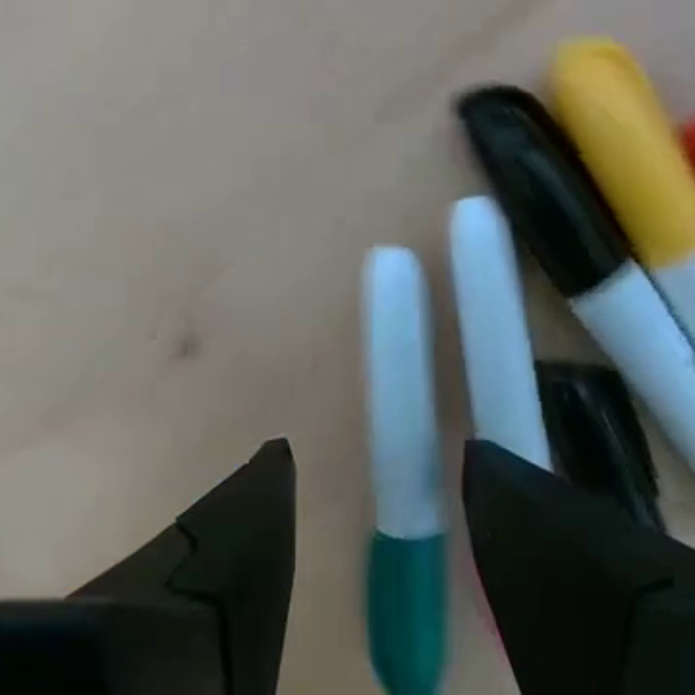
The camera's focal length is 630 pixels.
I need to line up with the smooth white green-capped marker seen at x=408, y=607. How far sideways (inches)? Answer in a sentence. -> The horizontal offset in the image from the tool tip to the smooth white green-capped marker seen at x=408, y=607 is 0.3 inches right.
Gripper vs the smooth white green-capped marker seen at x=408, y=607 in the camera picture: move up or move down to point straight at it? Answer in a sentence. -> In the gripper's camera frame, the direction toward the smooth white green-capped marker seen at x=408, y=607 is down.
